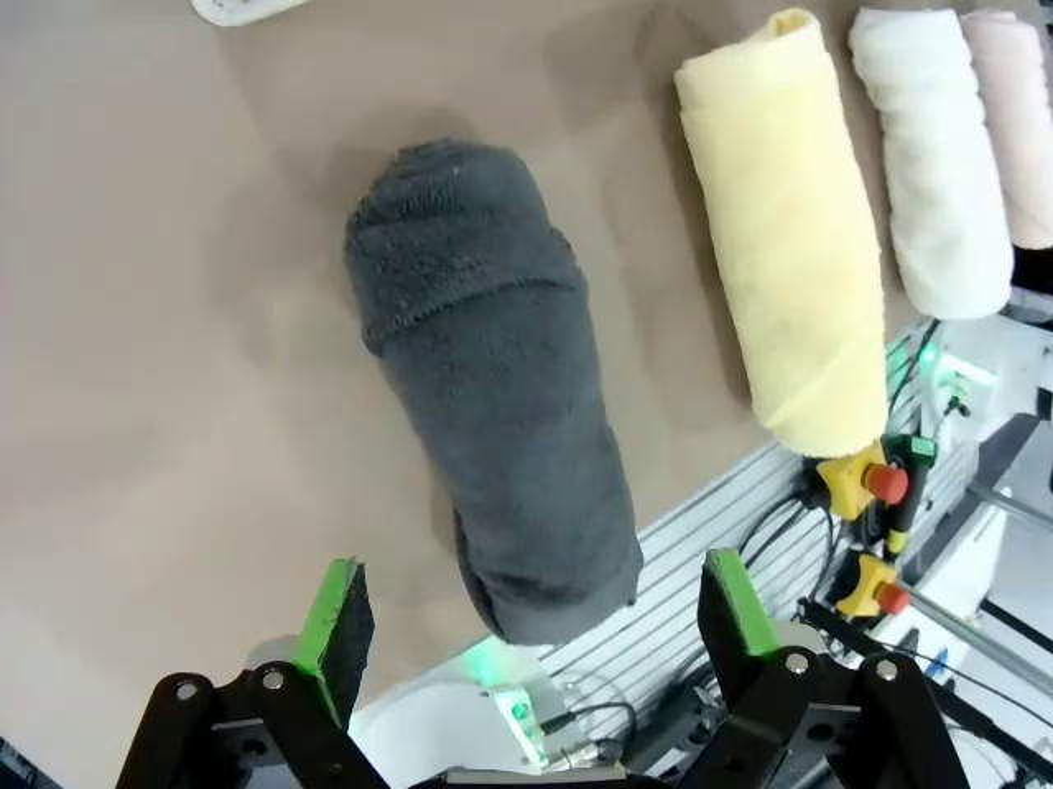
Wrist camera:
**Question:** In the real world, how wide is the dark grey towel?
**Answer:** 2.7 in

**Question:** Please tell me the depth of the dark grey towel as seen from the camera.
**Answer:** 7.5 in

